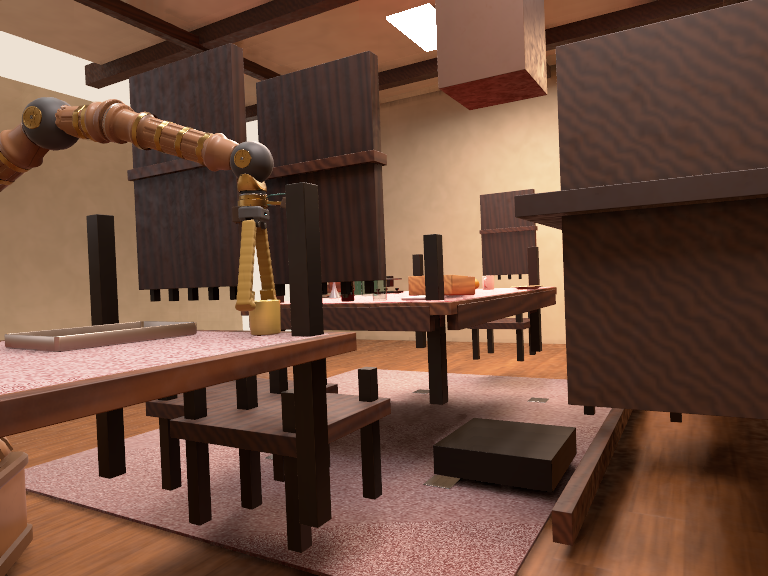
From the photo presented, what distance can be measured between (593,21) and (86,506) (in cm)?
576.5

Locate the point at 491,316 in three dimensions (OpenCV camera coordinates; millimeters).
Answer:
(492, 130, 2501)

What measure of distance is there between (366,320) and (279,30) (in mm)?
4234

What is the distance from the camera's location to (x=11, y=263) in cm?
637.1

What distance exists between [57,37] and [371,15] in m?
3.102

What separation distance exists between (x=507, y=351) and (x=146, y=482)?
4.514 meters

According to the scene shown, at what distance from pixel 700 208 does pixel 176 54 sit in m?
5.484

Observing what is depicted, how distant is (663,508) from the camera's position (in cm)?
198.6

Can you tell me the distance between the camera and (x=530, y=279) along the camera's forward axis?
3647 millimetres

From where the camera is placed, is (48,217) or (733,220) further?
(48,217)

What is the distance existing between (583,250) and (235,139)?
103.2cm

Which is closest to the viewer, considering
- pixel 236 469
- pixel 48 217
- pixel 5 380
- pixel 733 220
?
pixel 5 380

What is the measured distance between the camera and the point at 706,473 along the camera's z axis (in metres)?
2.306

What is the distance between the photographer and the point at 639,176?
142.6cm

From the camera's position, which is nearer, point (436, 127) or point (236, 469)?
point (236, 469)

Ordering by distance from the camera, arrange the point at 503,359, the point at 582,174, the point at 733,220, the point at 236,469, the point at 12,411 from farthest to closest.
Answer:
the point at 503,359
the point at 236,469
the point at 582,174
the point at 733,220
the point at 12,411

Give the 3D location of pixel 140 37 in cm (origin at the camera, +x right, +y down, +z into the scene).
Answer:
(-242.7, -249.7, 544.7)

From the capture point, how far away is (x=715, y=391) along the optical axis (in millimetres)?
1358

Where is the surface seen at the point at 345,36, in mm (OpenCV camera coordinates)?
(-395, -2581, 5607)

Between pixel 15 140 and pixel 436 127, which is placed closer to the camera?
pixel 15 140

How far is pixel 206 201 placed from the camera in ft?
5.375

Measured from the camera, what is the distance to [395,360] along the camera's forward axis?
5.859 m

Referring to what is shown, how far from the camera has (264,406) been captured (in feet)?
5.468
